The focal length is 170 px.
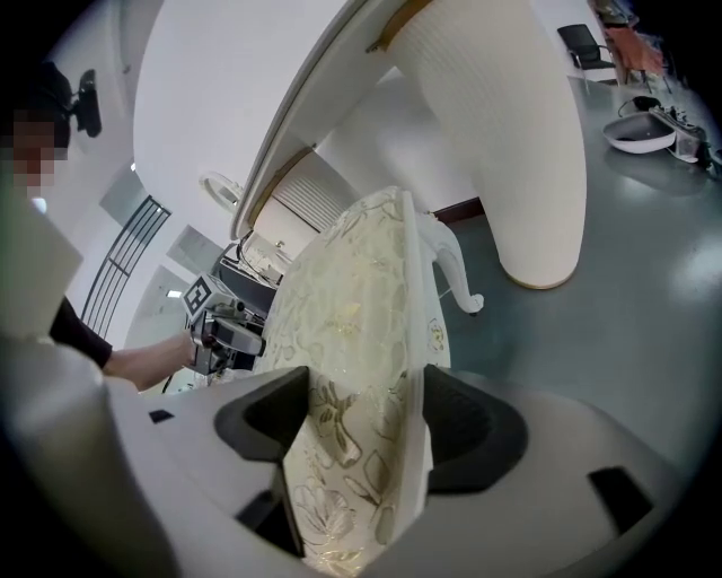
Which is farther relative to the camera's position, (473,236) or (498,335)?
(473,236)

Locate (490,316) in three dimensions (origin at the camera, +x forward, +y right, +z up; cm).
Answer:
(49.0, 42.6, -10.4)

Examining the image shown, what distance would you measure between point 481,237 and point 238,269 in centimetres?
234.4

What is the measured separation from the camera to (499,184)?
10.98 inches

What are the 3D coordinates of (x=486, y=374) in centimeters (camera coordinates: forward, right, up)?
(41.1, 37.1, -26.6)

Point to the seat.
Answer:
(349, 339)

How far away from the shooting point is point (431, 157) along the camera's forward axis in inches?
23.34

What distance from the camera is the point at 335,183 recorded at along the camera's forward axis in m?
0.54

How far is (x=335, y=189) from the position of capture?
54.3 centimetres

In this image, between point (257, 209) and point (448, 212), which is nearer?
point (257, 209)

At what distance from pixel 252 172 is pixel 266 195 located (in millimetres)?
136

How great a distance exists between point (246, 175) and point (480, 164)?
1.46m

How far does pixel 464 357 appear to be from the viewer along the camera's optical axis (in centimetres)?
48.7

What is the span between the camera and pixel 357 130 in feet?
1.90

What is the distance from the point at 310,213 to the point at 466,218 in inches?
29.52

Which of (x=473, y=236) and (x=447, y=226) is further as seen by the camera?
(x=447, y=226)

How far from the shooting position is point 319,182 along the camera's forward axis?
1.675 ft

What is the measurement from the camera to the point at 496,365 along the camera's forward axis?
40.2 centimetres
